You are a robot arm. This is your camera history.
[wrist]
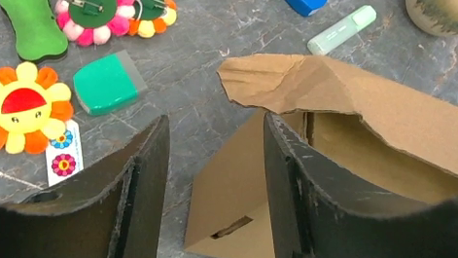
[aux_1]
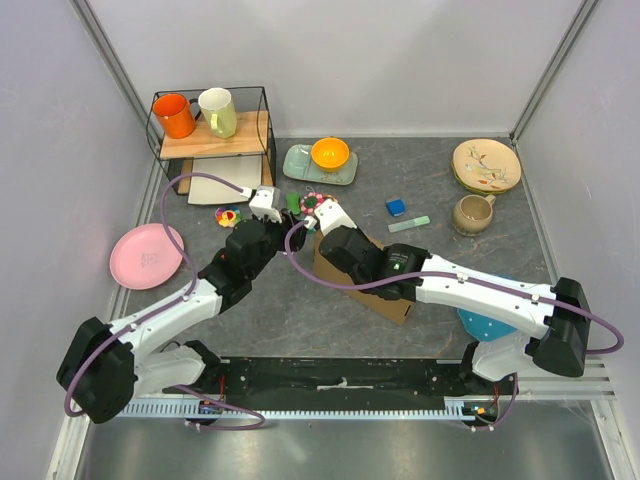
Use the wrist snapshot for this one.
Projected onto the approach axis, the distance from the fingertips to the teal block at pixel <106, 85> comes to 112 millimetres.
